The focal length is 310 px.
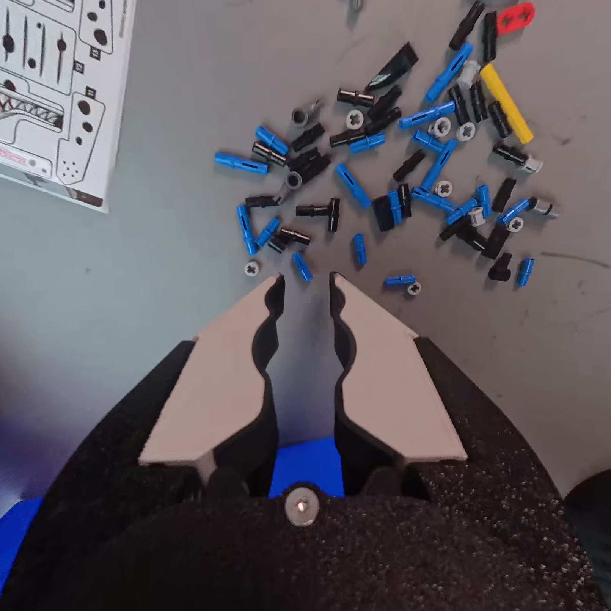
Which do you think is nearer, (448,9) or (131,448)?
(131,448)

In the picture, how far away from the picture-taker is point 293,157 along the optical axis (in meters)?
0.144

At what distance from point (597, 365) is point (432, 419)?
8.15 inches

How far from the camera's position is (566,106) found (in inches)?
5.51

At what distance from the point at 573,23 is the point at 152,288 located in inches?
9.01

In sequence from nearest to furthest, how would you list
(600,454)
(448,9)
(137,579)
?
(137,579) < (448,9) < (600,454)

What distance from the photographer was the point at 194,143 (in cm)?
14.2

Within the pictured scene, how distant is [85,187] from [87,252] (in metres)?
0.031

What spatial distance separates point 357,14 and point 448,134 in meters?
0.062

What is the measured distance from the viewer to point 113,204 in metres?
0.150

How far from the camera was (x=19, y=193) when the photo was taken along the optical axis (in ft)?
0.481

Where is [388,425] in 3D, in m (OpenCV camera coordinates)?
(0.019, 0.027, 0.069)

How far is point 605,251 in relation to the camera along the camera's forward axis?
16.7 cm

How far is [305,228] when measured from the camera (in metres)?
0.157

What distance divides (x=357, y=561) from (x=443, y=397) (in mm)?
43

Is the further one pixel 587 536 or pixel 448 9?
pixel 587 536

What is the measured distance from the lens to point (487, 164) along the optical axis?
0.486ft

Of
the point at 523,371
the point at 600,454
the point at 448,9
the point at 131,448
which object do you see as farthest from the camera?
the point at 600,454

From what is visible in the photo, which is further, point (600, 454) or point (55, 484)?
point (600, 454)

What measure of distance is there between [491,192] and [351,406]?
14.1cm

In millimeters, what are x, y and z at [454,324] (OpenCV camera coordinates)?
(90, 12, 181)

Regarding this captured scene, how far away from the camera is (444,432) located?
0.067m

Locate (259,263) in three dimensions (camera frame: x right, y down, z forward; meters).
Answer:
(-0.024, -0.022, 0.163)
